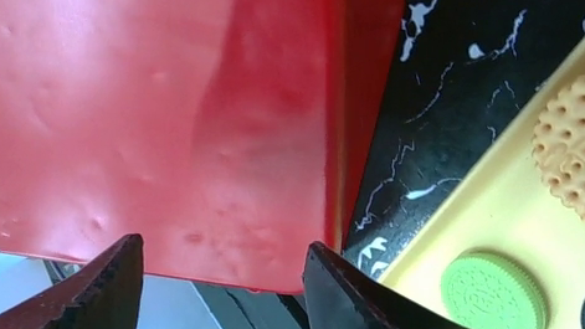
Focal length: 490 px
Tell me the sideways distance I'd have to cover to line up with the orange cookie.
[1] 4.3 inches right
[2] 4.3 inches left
[1]
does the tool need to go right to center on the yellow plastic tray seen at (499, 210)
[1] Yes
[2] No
[1]
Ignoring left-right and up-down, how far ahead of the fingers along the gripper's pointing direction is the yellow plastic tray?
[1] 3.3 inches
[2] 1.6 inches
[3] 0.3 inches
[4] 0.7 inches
[2]
